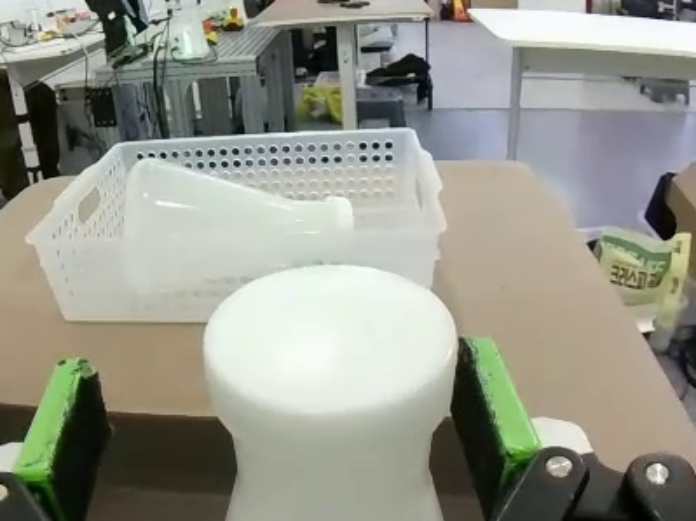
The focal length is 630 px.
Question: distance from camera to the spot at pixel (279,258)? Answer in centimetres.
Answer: Looks like 40.1 centimetres.

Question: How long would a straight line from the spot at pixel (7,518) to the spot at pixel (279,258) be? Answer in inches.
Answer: roughly 12.7 inches

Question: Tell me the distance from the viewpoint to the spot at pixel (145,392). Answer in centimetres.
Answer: I'd say 37.2 centimetres.

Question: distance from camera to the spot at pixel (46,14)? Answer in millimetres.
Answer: It's roughly 2168 millimetres from the lens.

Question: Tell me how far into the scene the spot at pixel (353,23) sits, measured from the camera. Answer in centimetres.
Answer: About 186.5 centimetres from the camera.

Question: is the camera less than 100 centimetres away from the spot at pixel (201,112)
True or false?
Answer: False

